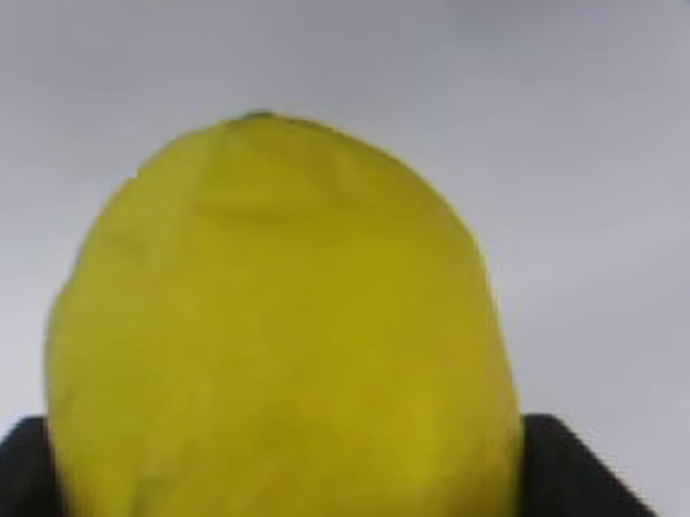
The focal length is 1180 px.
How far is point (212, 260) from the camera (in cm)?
10.0
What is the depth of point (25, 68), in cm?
20.2
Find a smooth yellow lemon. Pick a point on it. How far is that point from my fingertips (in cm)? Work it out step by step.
Where the fingertips would meet: pixel (285, 496), depth ≈ 12.1 cm
Smooth yellow lemon: pixel (282, 390), depth ≈ 9.7 cm
Ahead = object depth - fingertip depth = 9.7 - 12.1 = -2.4 cm
Right of the fingertips ≈ 0.0 cm
Down from the fingertips ≈ -1.4 cm
Total distance = √(ahead² + right² + down²) = √((-2.4)² + 0.0² + (-1.4)²) = 2.8 cm
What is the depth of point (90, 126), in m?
0.203
